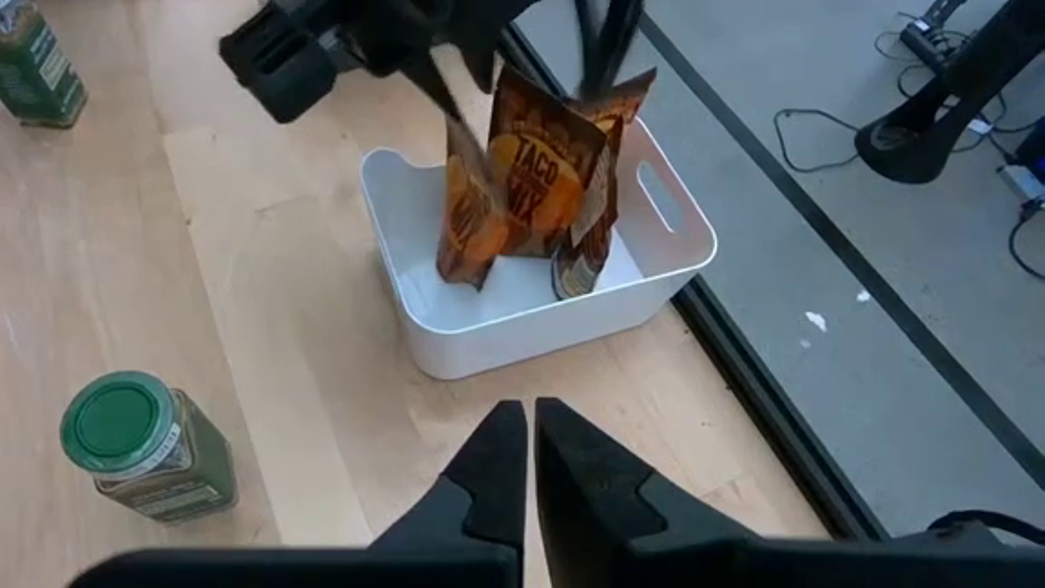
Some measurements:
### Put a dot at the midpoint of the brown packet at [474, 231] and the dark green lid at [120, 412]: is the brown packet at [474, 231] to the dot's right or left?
Right

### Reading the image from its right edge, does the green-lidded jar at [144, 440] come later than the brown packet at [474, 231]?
Yes

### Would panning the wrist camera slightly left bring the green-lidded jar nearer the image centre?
Yes

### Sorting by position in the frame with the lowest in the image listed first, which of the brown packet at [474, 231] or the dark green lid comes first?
The dark green lid

